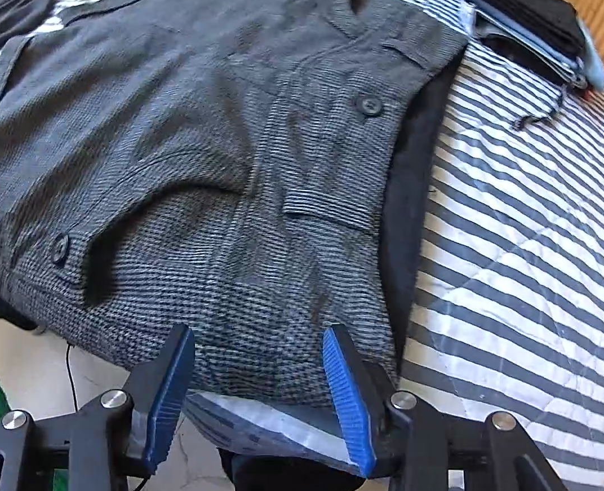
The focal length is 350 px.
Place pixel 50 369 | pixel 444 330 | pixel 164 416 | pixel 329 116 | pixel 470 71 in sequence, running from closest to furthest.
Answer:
1. pixel 164 416
2. pixel 444 330
3. pixel 329 116
4. pixel 470 71
5. pixel 50 369

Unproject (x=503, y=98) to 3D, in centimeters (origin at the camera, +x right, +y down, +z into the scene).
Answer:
(20.5, -14.2, 28.2)

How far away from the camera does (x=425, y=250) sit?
0.672 feet

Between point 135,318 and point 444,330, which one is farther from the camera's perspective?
point 444,330

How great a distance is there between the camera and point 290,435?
0.15 m

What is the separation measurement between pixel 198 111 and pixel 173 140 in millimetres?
28

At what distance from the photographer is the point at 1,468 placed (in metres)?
0.04

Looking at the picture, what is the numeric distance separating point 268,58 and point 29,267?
22.1cm

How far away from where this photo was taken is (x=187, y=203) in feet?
0.57

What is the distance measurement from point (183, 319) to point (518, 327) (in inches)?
7.85

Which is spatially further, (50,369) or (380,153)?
(50,369)

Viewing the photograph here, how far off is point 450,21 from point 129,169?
0.42 m

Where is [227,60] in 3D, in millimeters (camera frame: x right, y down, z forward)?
(-52, -140, 232)

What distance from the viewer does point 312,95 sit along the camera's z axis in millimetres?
224

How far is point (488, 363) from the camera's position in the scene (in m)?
0.18

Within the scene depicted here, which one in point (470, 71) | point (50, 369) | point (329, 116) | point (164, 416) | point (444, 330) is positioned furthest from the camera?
point (50, 369)

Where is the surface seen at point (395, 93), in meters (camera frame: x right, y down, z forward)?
(0.071, -0.110, 0.233)

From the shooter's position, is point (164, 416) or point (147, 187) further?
point (147, 187)

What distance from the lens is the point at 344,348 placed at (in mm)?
102

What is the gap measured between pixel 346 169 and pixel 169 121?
11.2cm

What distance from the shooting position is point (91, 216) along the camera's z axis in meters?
0.16

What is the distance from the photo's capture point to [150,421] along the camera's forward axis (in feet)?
0.21

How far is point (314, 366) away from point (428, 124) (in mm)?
186
